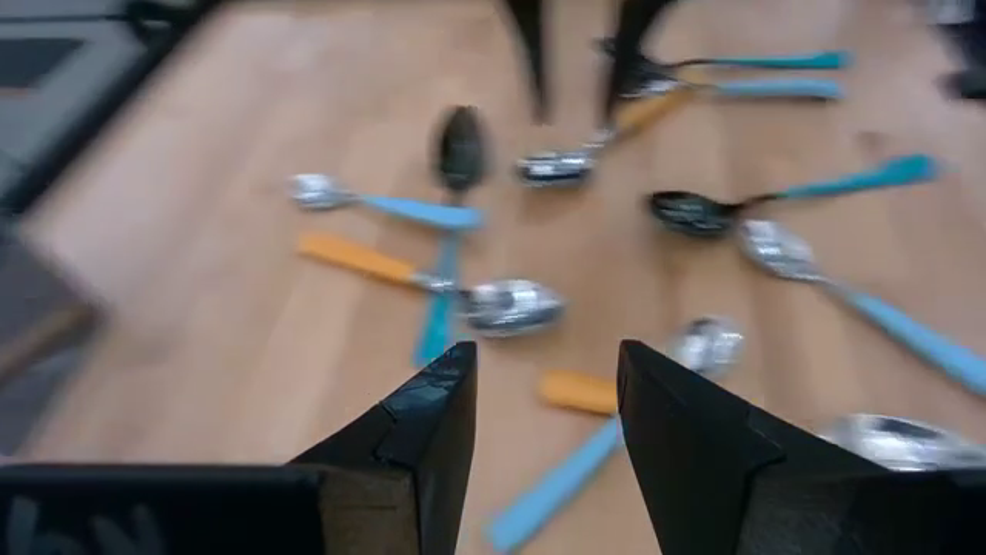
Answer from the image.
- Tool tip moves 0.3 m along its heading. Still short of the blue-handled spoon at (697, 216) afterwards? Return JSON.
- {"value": false}
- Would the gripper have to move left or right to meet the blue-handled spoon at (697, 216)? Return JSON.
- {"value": "right"}
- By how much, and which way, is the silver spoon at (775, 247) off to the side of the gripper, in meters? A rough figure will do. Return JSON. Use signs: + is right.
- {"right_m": 0.15}
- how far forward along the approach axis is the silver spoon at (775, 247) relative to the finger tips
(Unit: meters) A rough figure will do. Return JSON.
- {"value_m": 0.18}
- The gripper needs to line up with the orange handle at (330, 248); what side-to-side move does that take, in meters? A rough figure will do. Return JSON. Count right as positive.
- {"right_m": -0.12}
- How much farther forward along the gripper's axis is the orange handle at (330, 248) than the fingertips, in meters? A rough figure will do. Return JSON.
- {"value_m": 0.22}
